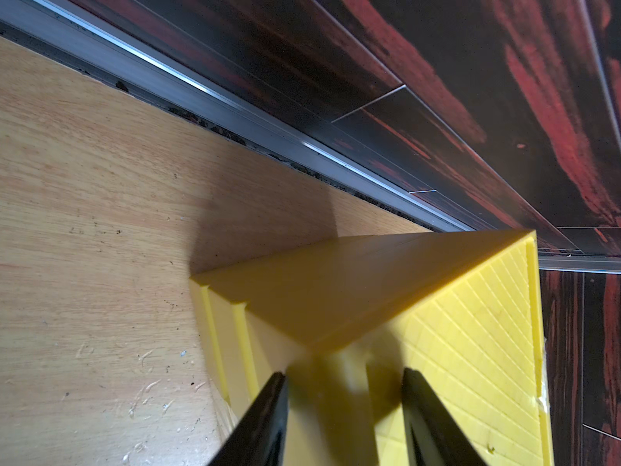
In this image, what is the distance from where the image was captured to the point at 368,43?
189mm

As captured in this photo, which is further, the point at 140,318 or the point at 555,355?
the point at 555,355

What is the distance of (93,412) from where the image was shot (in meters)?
0.23

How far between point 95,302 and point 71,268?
2.9cm

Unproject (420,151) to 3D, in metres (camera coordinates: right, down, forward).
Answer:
(0.137, -0.094, 0.308)

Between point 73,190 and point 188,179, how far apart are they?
80mm

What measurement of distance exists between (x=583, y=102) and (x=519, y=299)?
0.507 ft

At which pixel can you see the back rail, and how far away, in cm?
(241, 121), 31.0 cm

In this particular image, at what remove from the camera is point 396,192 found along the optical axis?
0.45 meters

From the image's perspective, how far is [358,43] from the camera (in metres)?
0.19

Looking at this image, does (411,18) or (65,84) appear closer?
(411,18)

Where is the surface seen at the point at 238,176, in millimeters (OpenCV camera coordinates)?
(-75, -56, 293)

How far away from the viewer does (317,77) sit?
0.784 ft

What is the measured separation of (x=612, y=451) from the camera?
19.45 inches

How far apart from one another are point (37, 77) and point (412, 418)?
31.3 cm

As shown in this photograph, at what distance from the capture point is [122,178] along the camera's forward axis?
9.51 inches

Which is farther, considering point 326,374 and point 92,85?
point 92,85

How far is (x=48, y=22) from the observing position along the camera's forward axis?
231 mm
